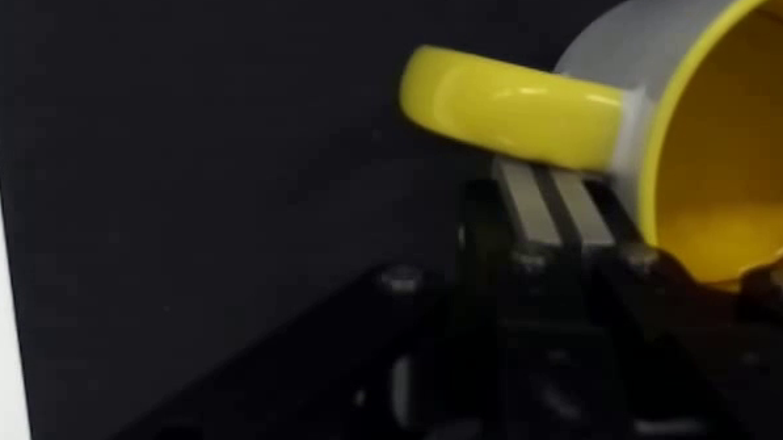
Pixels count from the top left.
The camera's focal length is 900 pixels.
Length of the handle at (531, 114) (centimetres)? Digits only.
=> 4.1
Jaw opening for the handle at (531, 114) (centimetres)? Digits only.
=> 1.6
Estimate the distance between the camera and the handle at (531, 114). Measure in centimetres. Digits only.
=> 15.8
